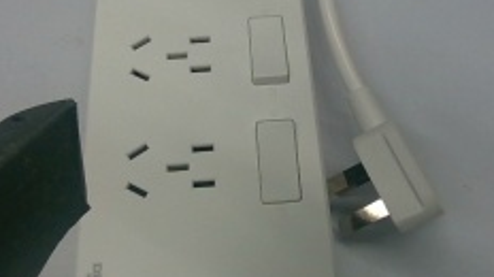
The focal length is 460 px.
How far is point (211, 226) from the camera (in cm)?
15.5
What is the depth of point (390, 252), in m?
0.174
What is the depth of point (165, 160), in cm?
16.4
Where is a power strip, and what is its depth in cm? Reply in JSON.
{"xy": [205, 237], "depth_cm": 15.4}
